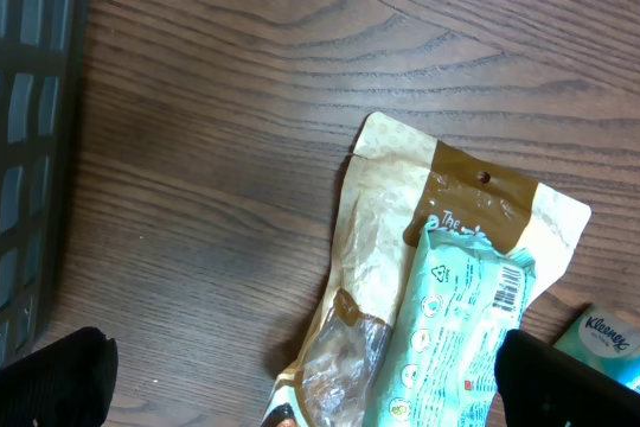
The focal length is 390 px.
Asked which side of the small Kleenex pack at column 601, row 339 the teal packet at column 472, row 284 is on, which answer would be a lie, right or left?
Right
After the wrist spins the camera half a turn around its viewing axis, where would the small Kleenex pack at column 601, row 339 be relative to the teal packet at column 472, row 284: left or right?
Left
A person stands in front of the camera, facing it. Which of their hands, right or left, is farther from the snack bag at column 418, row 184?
Right
